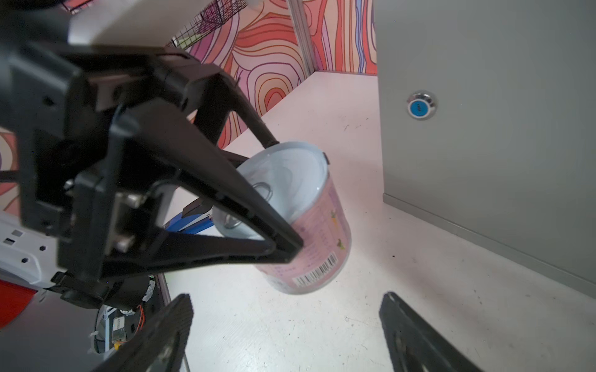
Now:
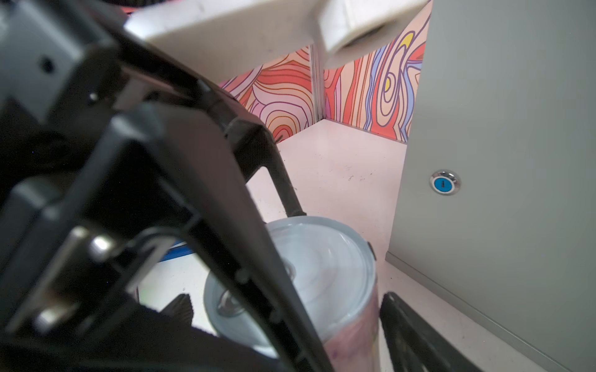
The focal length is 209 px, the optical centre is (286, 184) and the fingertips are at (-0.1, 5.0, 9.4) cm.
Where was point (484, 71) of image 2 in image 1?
out of view
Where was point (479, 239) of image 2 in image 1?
[463, 158]
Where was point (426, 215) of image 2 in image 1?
[409, 145]
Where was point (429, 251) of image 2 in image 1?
[420, 183]
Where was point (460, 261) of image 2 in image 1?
[450, 186]
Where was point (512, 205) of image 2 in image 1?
[489, 113]
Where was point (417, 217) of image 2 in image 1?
[402, 150]
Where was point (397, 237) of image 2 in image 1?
[388, 175]
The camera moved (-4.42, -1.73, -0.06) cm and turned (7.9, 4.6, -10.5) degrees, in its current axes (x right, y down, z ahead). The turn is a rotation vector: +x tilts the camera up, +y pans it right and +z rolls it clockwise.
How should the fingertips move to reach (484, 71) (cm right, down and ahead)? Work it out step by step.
Same point in image 1: out of view, so can't triangulate
Depth ≈ 15.4 cm
Right of the camera ≈ 14.7 cm
Down from the camera ≈ -7.9 cm
Offset = (right, down, depth) - fingertips = (14.7, -7.9, 15.4) - (-0.1, 5.0, 9.4) = (14.8, -12.9, 6.0) cm
Would the fingertips close on that exact spot? no
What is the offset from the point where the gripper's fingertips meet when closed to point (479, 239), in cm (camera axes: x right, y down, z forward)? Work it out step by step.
Same point in image 1: (463, 158)
Lens distortion: small
With the camera's turn undone = (463, 158) rotated by (-7.9, -4.6, 10.5) degrees = (436, 217)
Shift in x = 436 - 479 = -43 px
Pixels from centre = 436 - 286 = 150 px
Depth = (focal length * move right - pixels from centre * move ahead) / shift = (209 * (-4.42) - 150 * (-0.06)) / (-43) = (-923.78 - (-9)) / (-43) = -914.78 / (-43) = 21.3 cm
Right of the camera ≈ 19.8 cm
Down from the camera ≈ 5.3 cm
Offset = (right, down, depth) - fingertips = (19.8, 5.3, 21.3) - (-0.1, 5.0, 9.4) = (19.9, 0.3, 11.9) cm
Would the fingertips close on that exact spot? no
